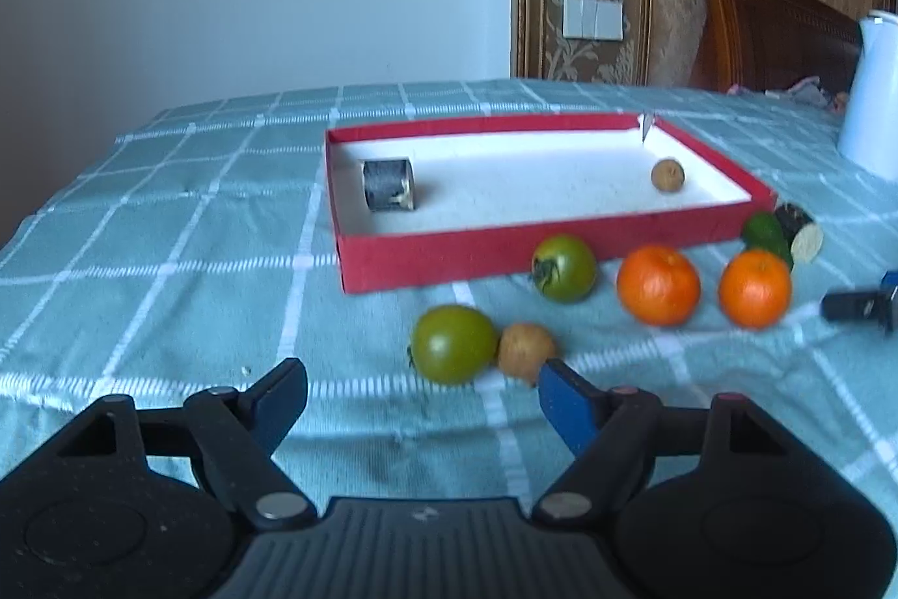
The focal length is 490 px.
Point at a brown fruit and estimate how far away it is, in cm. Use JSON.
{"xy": [527, 346], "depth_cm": 19.0}
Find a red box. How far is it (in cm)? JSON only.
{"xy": [577, 172], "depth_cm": 39.6}
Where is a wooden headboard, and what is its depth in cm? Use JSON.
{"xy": [769, 34], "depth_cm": 112.3}
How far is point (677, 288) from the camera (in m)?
0.21
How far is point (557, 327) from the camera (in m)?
0.23
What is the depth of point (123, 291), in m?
0.26
